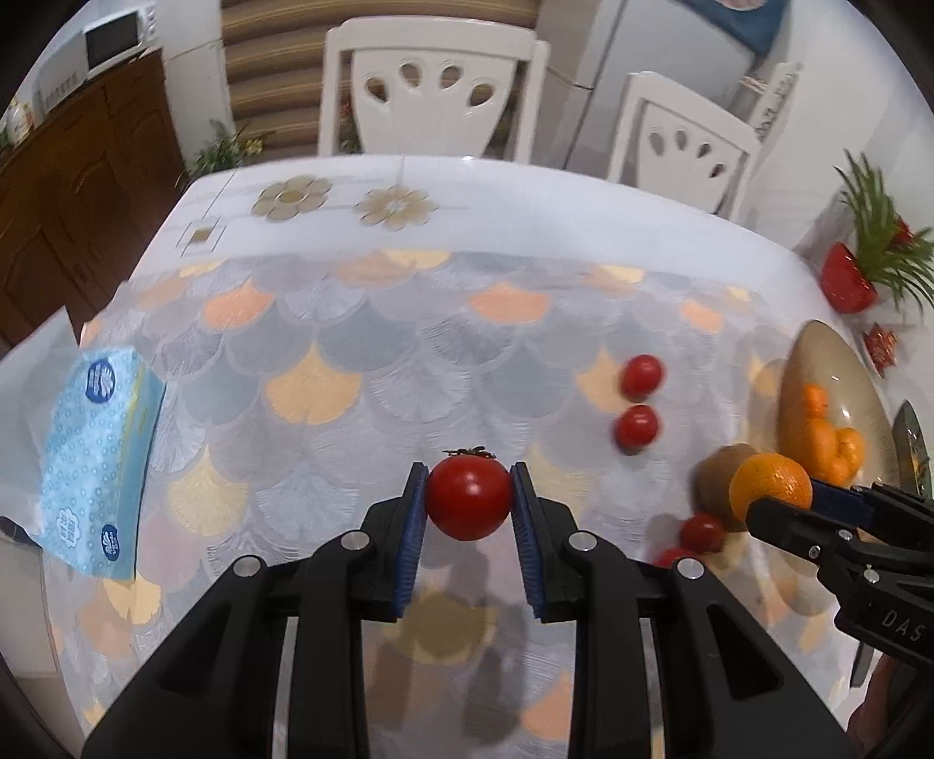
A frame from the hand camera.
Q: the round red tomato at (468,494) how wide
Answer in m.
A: 0.03
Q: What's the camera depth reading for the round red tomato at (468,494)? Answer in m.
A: 0.11
